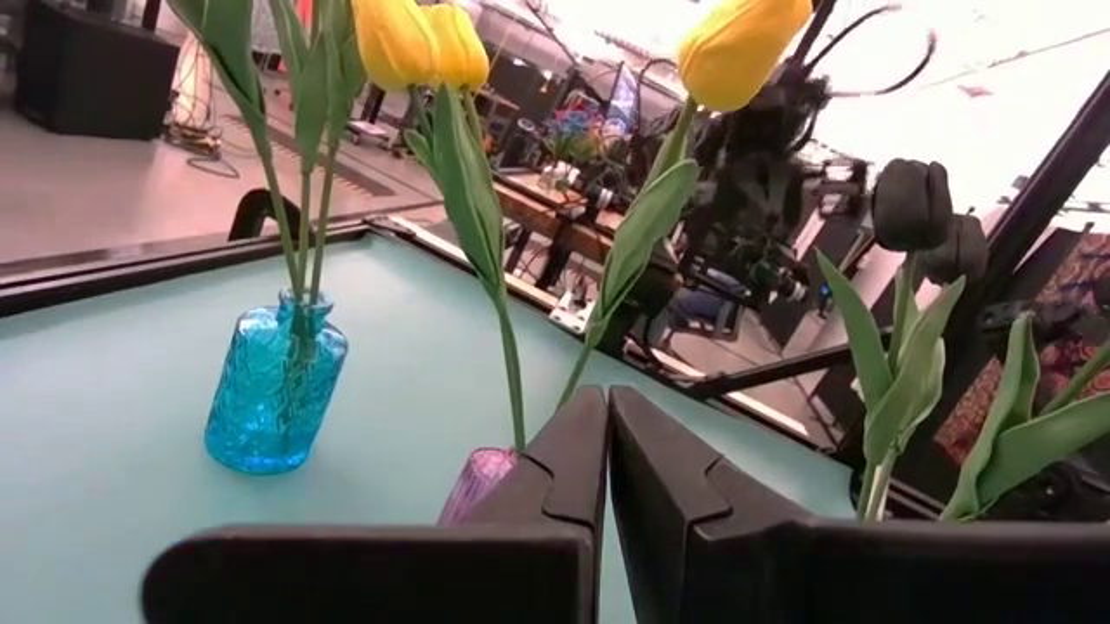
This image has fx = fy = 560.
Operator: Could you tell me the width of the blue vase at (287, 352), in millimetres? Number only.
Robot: 61
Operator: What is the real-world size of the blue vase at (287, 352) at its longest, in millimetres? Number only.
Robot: 110
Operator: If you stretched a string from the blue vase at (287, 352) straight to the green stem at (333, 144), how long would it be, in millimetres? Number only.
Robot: 122
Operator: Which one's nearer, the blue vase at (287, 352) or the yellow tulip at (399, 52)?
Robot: yellow tulip
